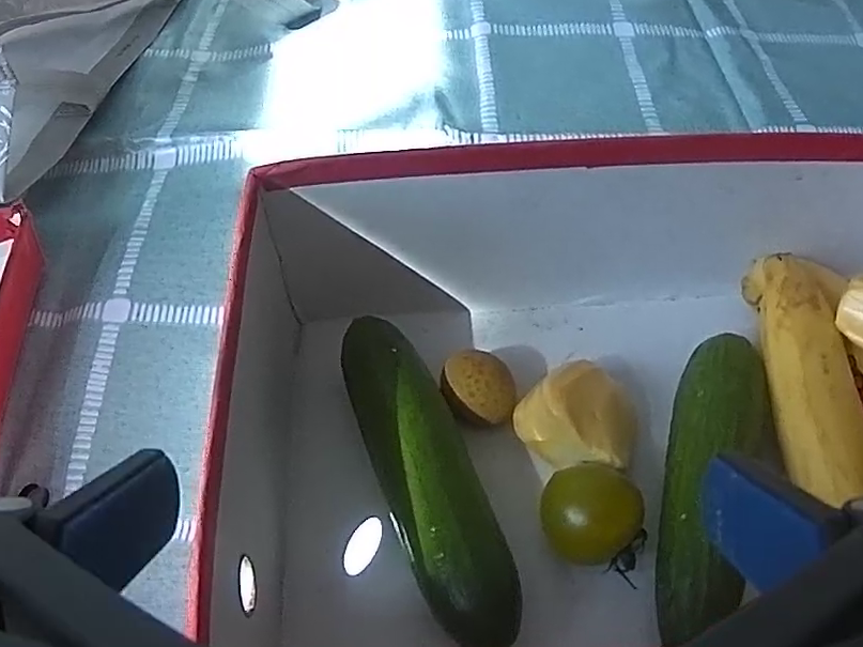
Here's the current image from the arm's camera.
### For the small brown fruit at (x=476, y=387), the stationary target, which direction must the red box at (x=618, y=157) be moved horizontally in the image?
Left.

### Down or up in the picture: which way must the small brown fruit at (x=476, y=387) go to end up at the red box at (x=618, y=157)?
Up.

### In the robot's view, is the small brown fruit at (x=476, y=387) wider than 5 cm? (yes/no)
No.

